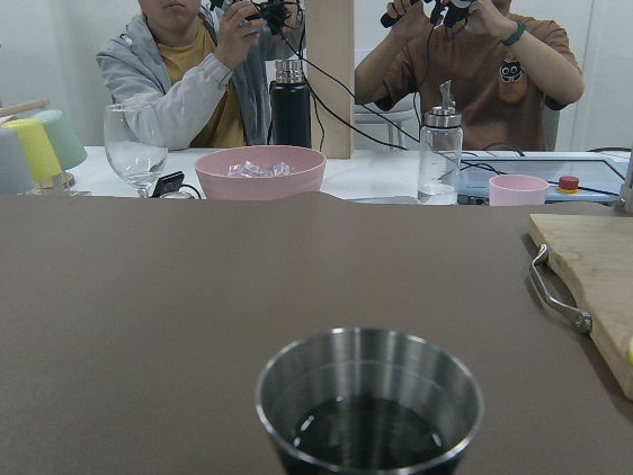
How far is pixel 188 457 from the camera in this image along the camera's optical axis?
0.246 meters

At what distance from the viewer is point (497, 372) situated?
0.978ft

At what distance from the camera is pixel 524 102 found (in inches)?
54.93

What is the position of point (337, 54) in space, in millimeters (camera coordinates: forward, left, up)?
(1093, -44, 384)

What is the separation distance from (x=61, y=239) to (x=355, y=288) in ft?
0.960

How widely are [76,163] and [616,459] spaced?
2.760 feet

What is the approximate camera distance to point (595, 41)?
7.141 ft

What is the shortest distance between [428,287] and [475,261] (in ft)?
0.207

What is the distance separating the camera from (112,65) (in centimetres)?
135.3

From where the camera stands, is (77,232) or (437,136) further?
(437,136)

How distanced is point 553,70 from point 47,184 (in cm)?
114.7

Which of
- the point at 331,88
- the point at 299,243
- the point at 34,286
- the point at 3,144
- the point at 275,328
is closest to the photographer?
the point at 275,328

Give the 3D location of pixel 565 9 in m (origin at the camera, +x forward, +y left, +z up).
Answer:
(2.159, -1.042, 0.953)

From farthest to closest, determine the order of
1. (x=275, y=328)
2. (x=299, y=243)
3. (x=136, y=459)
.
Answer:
(x=299, y=243) > (x=275, y=328) > (x=136, y=459)

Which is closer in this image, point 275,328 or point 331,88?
point 275,328

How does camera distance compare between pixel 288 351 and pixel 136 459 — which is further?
pixel 136 459

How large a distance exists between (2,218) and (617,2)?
7.876 ft

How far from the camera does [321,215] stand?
1.754ft

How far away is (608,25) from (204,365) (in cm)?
243.3

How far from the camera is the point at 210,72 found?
4.179ft

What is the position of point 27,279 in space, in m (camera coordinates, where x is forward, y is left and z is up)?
(0.421, 0.231, -0.034)

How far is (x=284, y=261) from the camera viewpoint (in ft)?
1.442

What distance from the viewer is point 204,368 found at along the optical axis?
308 millimetres
